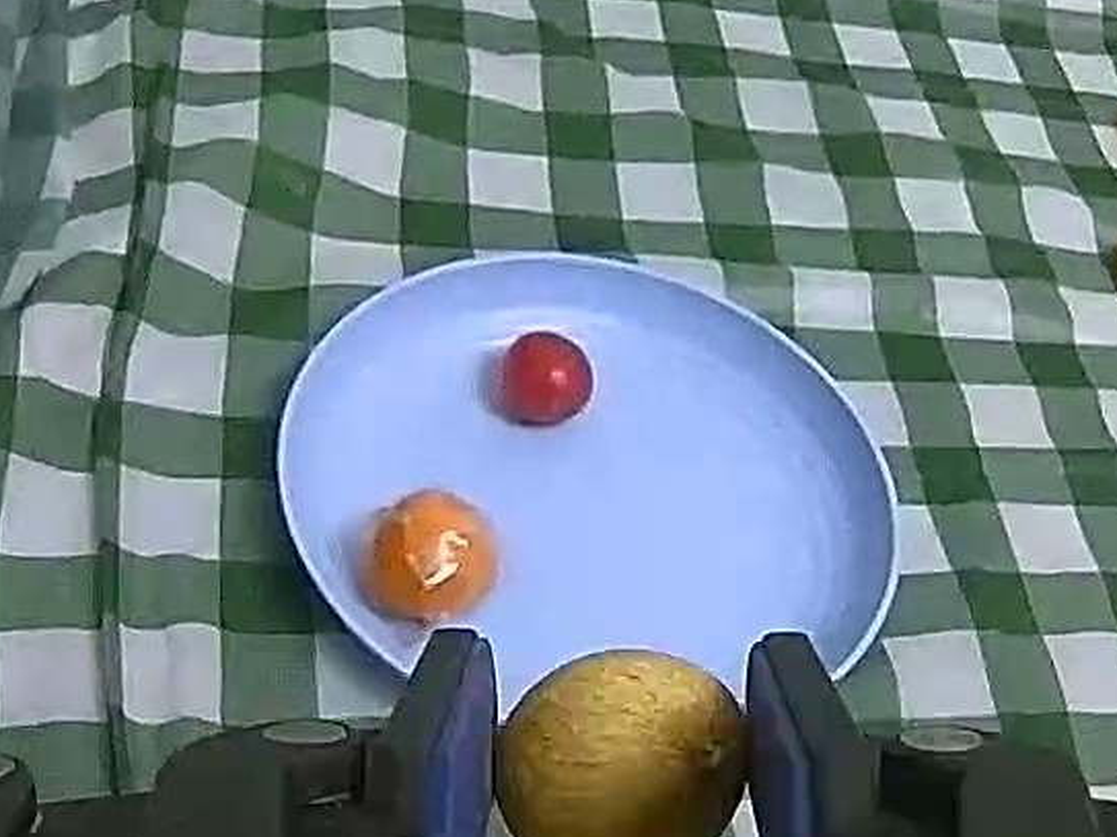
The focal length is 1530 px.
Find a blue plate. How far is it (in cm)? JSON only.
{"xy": [723, 498], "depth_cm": 50.0}
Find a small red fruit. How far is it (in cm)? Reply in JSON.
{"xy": [539, 377], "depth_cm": 50.1}
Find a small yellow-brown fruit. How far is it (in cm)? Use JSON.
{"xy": [630, 747], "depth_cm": 12.7}
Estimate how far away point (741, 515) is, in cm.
49.8
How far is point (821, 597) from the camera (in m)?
0.475
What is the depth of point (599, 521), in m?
0.485
